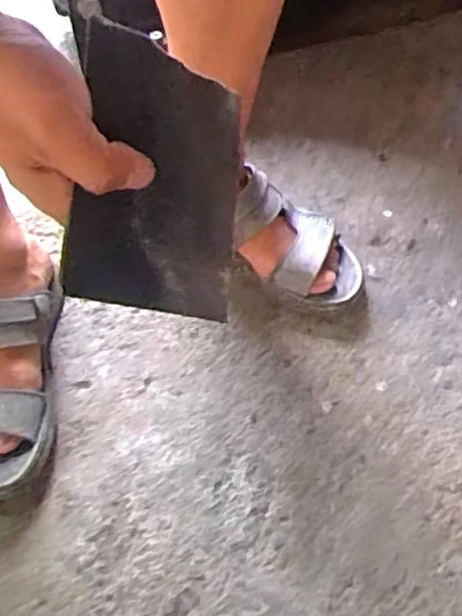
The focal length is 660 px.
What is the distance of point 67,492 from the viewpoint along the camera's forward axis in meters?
0.600

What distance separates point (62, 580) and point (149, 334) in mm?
247

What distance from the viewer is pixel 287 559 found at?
56.7cm

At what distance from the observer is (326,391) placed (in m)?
0.656

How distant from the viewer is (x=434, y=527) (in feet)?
1.918

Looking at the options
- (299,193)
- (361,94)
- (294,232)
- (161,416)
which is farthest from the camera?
(361,94)

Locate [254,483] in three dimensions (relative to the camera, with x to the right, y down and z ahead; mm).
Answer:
(22, 159, 604)

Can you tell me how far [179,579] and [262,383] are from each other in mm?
198

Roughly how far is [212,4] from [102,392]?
0.371 metres

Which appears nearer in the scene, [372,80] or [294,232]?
[294,232]

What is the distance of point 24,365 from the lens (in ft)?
1.988

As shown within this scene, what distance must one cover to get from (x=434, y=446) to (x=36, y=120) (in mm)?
486

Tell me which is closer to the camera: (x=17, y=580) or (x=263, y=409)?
(x=17, y=580)

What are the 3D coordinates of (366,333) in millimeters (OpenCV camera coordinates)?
(145, 27, 698)

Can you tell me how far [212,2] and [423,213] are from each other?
0.376m

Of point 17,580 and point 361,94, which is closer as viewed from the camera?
point 17,580

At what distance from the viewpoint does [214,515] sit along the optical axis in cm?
58.8

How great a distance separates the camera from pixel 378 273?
2.441 ft

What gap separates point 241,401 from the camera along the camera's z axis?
2.132 ft

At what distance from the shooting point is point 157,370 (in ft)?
2.194

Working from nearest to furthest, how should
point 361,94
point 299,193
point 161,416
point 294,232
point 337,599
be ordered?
point 337,599, point 161,416, point 294,232, point 299,193, point 361,94

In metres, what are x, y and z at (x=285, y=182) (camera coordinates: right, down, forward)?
(0.068, -0.156, 0.816)

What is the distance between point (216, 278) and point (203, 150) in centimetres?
7.6
